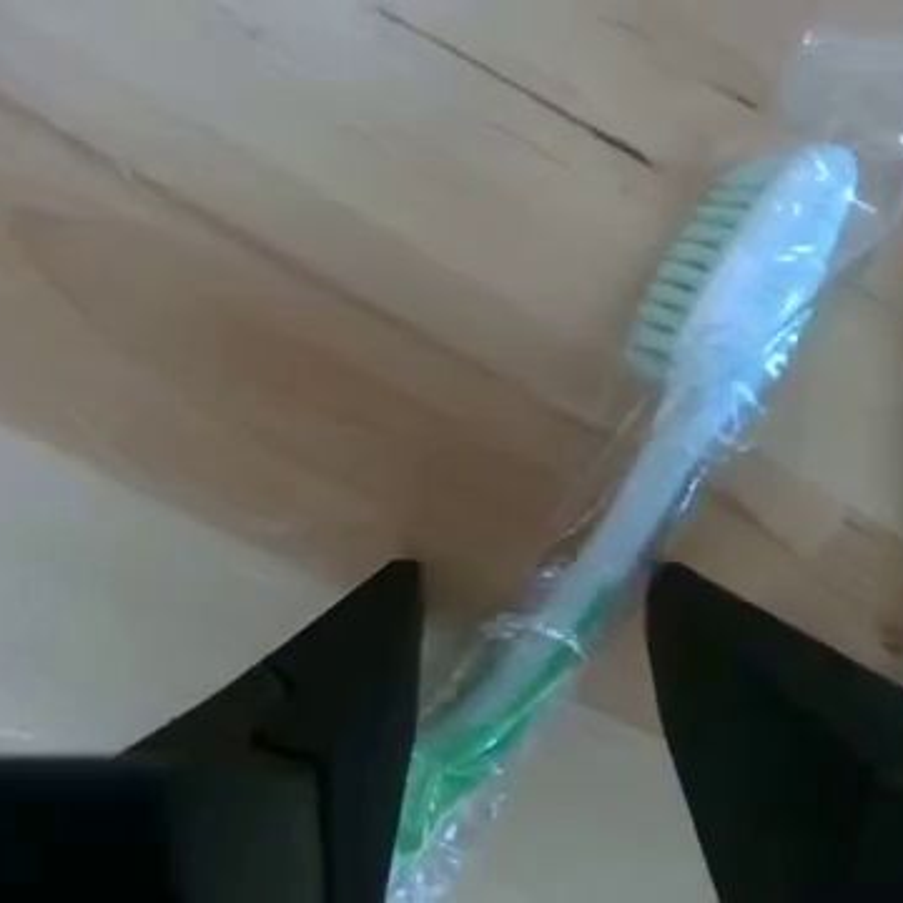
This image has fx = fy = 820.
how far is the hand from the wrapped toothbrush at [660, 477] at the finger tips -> 23 millimeters
